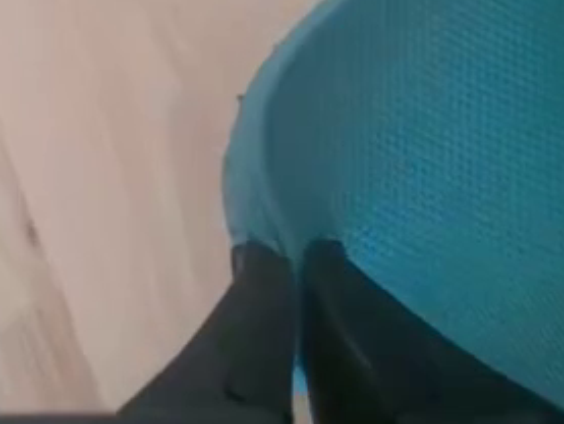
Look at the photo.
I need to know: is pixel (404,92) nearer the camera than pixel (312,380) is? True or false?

false

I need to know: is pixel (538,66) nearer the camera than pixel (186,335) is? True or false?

true

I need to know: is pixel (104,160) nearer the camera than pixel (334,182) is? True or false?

false

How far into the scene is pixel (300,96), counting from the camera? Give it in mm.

132 millimeters

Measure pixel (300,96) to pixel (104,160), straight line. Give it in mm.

50 millimeters

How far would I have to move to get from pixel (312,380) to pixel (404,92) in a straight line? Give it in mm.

61 millimeters

